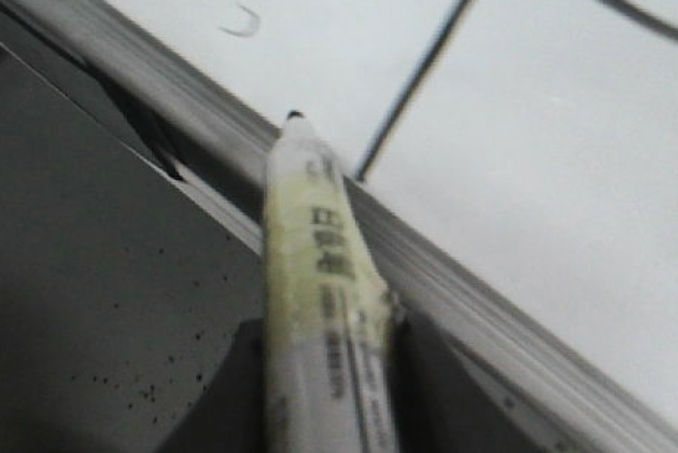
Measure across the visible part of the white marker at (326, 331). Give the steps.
Real span: about 1.8 cm
Opposite edges: (265, 335), (390, 328)
Apparent span = sqrt((390 - 265)^2 + (335 - 328)^2) = 125 px
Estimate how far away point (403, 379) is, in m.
0.100
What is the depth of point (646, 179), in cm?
16.9
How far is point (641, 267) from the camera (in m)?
0.174
